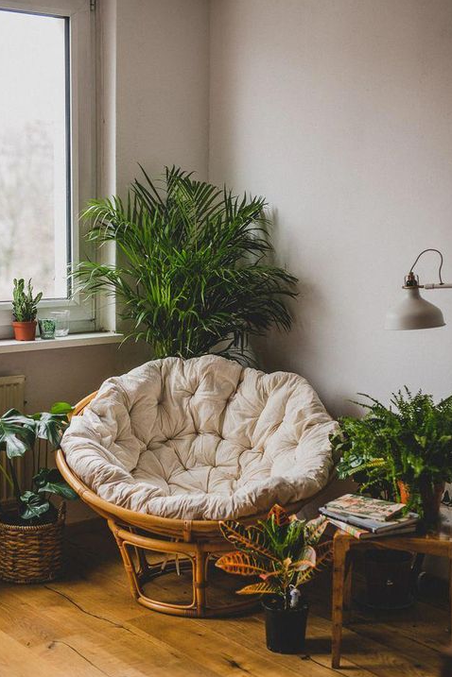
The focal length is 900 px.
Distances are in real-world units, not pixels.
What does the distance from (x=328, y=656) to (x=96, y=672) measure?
2.51 ft

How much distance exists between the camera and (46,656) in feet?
9.80

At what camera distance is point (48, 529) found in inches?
142

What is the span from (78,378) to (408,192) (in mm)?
1760

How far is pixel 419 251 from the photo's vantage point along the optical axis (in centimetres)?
352

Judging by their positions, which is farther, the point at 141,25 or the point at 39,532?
the point at 141,25

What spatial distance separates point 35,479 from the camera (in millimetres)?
3675

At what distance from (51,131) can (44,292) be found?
0.75 m

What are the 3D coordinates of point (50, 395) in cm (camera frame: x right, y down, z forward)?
(-81, 26, 415)

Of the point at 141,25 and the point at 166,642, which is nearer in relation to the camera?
the point at 166,642

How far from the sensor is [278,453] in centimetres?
365

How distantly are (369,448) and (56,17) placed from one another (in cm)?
250

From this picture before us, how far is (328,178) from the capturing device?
3883 mm

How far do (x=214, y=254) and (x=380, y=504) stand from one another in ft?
4.75

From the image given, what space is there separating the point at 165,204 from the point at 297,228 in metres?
0.64

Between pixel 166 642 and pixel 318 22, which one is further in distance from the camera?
pixel 318 22

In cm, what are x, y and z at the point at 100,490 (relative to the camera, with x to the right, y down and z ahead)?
(-45, 55, 325)

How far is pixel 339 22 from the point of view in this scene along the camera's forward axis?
377 cm

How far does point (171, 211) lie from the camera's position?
409 centimetres

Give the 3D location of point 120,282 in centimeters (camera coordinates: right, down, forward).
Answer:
(-48, -26, 412)

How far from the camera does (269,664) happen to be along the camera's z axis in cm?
294
